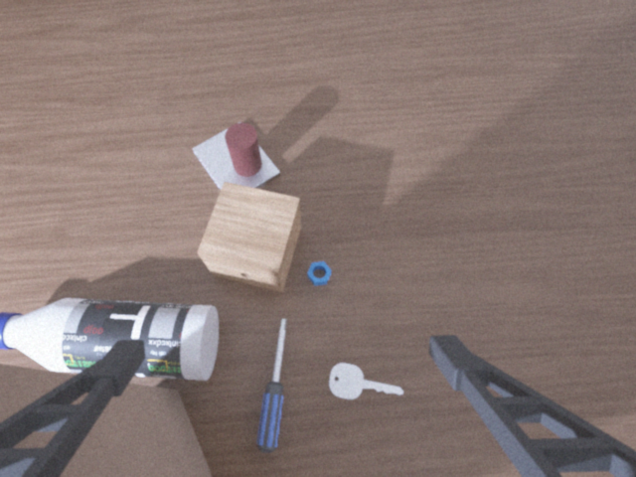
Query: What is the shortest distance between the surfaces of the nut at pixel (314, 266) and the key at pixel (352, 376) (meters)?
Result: 0.071
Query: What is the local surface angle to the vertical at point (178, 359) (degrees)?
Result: 55
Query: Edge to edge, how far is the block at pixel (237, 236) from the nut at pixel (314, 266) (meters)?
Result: 0.018
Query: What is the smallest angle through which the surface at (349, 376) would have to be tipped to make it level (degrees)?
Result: 0
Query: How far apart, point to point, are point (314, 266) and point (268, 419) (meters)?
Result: 0.134
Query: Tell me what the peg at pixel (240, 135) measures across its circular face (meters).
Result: 0.030
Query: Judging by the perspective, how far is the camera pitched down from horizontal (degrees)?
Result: 67
